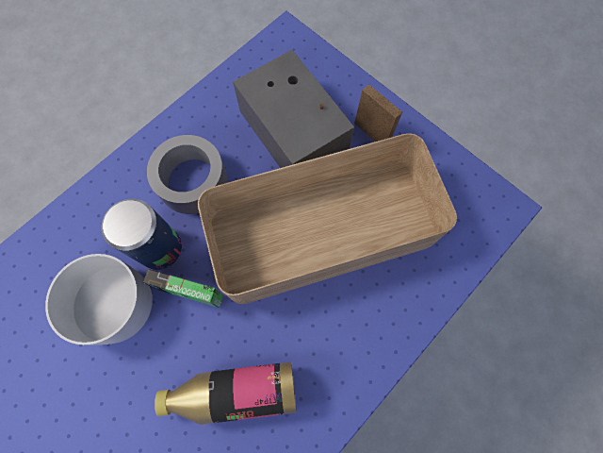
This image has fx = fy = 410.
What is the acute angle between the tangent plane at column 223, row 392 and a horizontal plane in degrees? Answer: 11°
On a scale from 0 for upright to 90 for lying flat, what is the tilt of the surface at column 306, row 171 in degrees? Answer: 0°
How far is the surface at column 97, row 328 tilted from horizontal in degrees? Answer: 0°
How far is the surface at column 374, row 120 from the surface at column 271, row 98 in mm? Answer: 158 millimeters
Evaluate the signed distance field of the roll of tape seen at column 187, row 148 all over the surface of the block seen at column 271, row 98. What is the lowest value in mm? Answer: 73 millimeters
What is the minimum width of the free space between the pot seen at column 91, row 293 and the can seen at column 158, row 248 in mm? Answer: 10 millimeters
